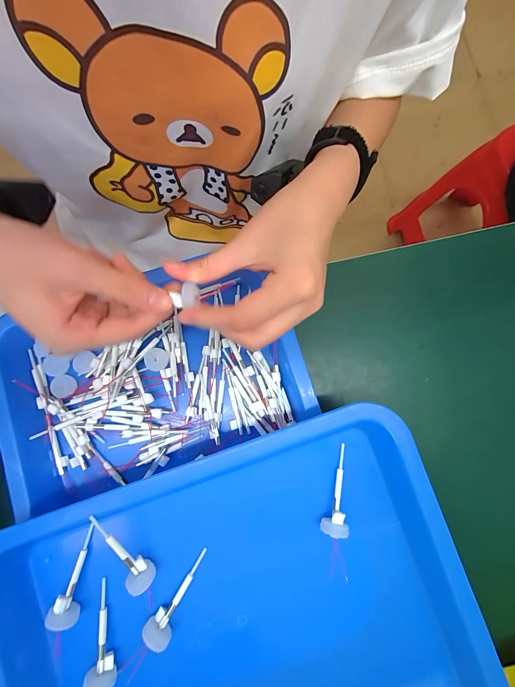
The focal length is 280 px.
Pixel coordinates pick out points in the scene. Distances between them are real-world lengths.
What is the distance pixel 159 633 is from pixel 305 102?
0.417 m

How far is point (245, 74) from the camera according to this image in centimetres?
18.8

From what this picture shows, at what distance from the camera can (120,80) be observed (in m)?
0.188

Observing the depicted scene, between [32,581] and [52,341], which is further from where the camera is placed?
[32,581]

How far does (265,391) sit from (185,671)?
21.4cm

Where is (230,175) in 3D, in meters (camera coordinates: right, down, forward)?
(-0.026, -0.163, 0.276)

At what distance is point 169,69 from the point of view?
185 millimetres

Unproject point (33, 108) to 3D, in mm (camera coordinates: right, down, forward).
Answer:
(-160, -168, 203)

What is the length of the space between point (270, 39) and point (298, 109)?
6.0 cm

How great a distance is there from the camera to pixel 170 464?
0.259 m

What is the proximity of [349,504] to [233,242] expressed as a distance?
8.69 inches

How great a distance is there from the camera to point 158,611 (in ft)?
0.706

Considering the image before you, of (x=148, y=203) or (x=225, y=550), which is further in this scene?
(x=148, y=203)

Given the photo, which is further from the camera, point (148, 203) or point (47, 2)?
point (148, 203)

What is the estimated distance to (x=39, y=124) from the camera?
214 mm

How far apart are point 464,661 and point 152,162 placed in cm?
46.6

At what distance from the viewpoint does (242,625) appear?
220 millimetres

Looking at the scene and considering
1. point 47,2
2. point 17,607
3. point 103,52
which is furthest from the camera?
point 17,607

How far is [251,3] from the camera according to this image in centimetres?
15.8

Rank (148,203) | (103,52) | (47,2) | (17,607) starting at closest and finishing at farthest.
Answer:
(47,2) → (103,52) → (17,607) → (148,203)

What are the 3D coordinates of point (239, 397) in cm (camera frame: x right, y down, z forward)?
(-1.7, 5.1, 26.7)

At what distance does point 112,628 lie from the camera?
21.5 centimetres
